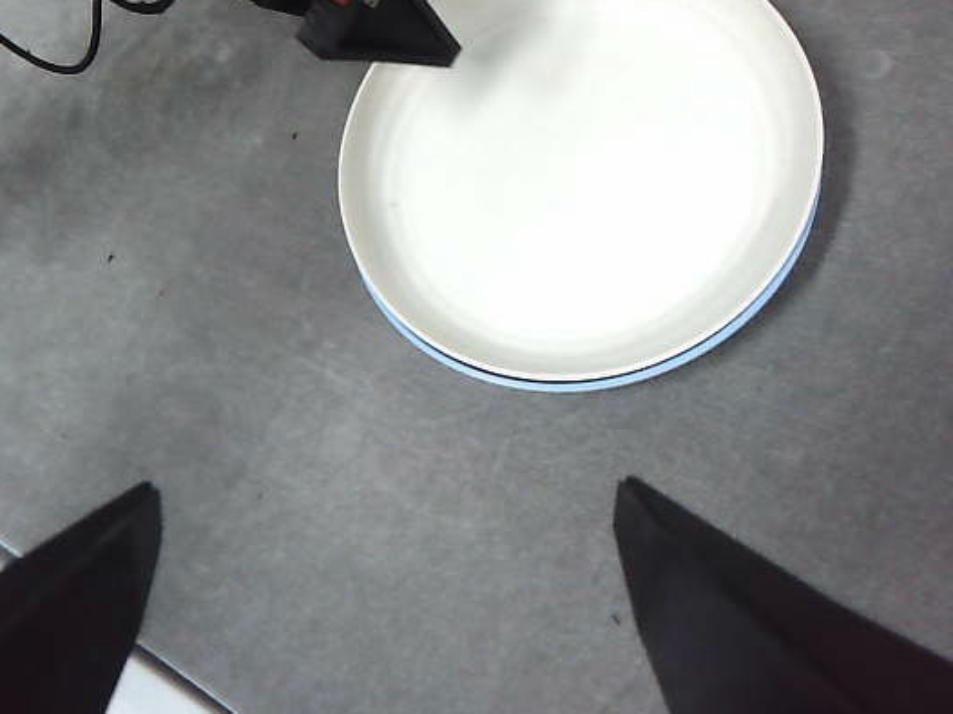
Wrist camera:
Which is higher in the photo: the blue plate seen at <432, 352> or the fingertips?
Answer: The blue plate seen at <432, 352>.
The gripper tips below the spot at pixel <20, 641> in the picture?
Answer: No.
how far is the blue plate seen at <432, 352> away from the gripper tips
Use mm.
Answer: 234 mm.
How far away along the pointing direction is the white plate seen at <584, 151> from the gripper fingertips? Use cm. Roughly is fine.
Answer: 28 cm.
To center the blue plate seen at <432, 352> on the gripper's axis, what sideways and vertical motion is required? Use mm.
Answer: Right by 19 mm; down by 74 mm.
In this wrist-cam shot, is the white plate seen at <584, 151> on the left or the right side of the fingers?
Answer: Right.
